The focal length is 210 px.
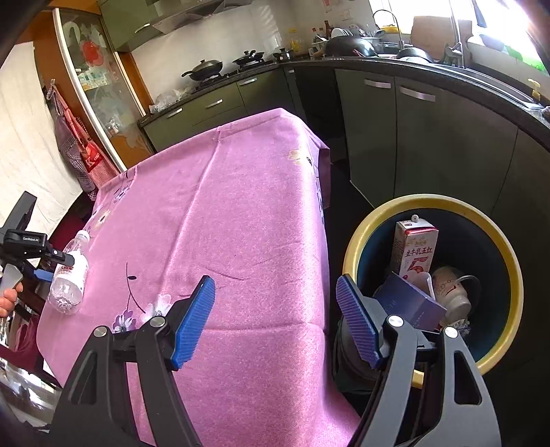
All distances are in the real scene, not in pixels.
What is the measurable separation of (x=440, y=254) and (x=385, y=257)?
0.09m

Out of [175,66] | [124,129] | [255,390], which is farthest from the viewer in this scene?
[175,66]

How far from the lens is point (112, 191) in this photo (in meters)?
0.49

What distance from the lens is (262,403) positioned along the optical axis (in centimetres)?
9.9

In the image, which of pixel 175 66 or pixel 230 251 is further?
pixel 175 66

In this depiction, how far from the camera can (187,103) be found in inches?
55.70

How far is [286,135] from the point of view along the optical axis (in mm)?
337

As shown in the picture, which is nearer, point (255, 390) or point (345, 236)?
point (255, 390)

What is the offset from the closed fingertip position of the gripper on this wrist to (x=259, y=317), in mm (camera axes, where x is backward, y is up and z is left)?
(-15, -29, 11)

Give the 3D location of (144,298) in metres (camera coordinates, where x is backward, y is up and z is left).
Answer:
(-0.186, -0.076, 0.136)

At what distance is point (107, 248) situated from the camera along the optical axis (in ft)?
0.93

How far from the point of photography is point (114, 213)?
376 mm

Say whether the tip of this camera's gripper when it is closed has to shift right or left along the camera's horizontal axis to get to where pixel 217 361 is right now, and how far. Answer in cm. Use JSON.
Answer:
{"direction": "left", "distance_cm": 4.1}

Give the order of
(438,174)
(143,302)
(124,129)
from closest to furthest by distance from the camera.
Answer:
1. (143,302)
2. (438,174)
3. (124,129)

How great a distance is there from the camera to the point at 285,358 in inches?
4.64

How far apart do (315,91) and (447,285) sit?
1215mm

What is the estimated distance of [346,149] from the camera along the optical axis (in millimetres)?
1039

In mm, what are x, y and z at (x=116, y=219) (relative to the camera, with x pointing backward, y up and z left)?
(-345, 14, 319)

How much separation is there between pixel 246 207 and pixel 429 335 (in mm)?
209

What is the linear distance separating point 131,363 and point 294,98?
1.83 meters

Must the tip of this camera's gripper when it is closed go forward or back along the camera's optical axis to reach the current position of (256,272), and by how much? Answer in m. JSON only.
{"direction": "forward", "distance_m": 0.044}

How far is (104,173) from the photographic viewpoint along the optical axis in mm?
1045

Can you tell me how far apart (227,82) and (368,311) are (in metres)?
1.80

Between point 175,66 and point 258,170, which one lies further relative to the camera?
point 175,66

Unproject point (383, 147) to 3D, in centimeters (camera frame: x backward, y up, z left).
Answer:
(-69.3, 30.2, -42.1)

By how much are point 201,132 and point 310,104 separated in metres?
0.94

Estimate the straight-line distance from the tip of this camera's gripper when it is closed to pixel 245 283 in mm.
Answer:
47
